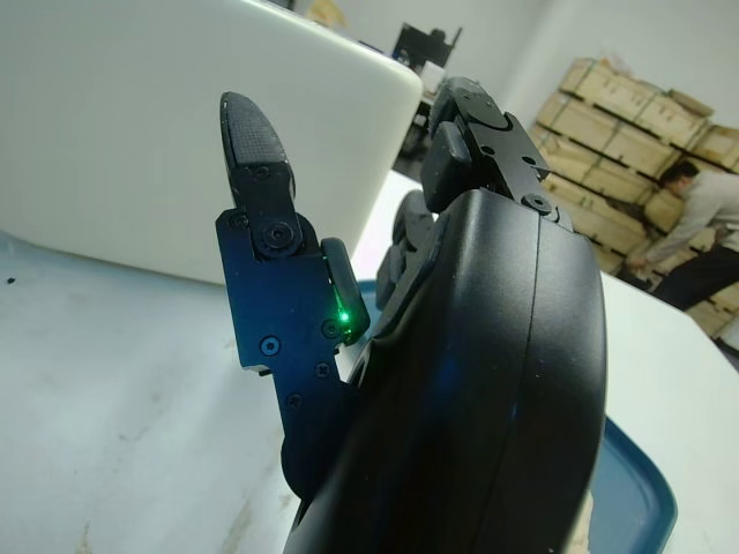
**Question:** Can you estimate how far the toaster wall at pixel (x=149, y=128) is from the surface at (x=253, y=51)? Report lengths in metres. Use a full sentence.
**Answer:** Measured point to point, the surface at (x=253, y=51) and the toaster wall at pixel (x=149, y=128) are 0.06 metres apart.

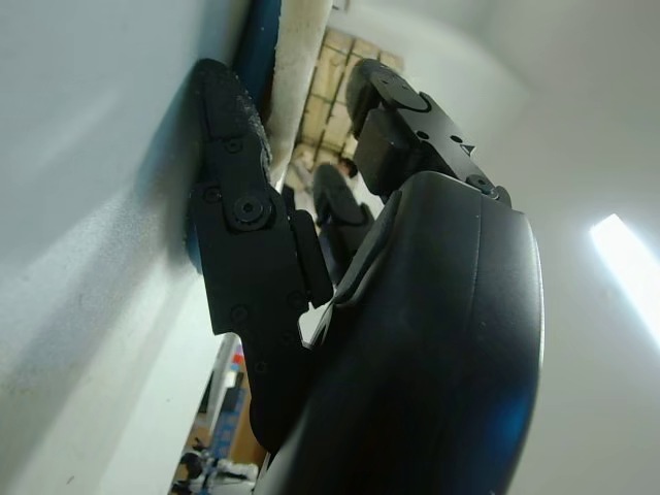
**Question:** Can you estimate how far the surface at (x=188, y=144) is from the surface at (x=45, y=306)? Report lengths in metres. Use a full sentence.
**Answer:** Measured point to point, the surface at (x=45, y=306) and the surface at (x=188, y=144) are 0.07 metres apart.

